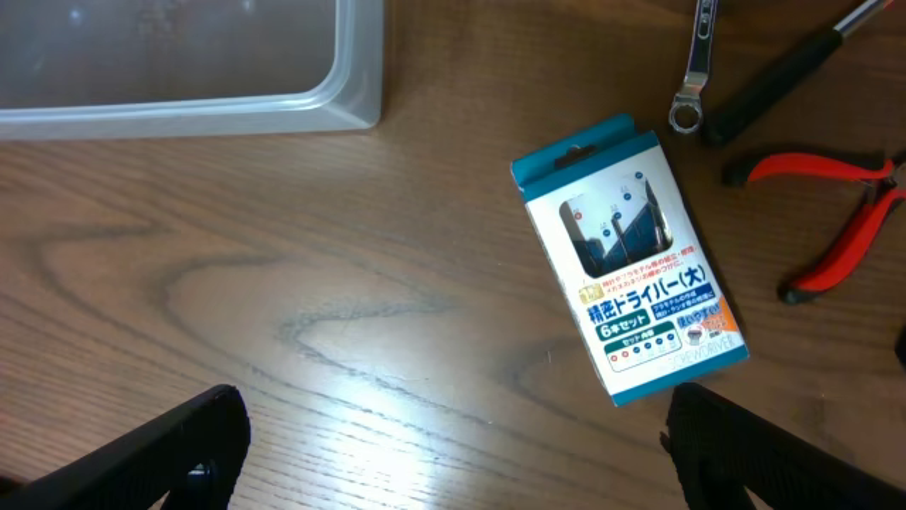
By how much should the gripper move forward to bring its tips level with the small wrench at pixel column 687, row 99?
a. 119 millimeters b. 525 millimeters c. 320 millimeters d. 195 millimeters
d. 195 millimeters
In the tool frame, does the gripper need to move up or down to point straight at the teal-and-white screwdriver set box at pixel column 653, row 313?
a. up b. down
b. down
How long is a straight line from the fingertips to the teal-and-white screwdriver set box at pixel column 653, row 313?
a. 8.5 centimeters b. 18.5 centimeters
b. 18.5 centimeters
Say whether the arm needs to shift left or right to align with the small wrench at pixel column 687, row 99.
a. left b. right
b. right
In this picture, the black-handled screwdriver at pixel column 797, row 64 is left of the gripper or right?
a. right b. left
a. right
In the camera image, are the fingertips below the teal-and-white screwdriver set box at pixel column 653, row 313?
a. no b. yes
b. yes
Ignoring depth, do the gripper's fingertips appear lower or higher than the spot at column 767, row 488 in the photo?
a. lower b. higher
b. higher
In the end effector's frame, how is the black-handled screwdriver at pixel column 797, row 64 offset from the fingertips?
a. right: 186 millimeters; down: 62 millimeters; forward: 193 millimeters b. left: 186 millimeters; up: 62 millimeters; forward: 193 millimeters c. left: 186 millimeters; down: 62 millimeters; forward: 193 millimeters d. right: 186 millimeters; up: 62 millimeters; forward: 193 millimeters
d. right: 186 millimeters; up: 62 millimeters; forward: 193 millimeters
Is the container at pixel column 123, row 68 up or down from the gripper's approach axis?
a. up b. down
a. up
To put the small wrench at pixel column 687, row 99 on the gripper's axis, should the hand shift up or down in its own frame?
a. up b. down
a. up
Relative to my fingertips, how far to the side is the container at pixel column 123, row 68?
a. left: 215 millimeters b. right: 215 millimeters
a. left: 215 millimeters
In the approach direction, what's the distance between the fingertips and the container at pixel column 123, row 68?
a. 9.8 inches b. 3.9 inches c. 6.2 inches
a. 9.8 inches
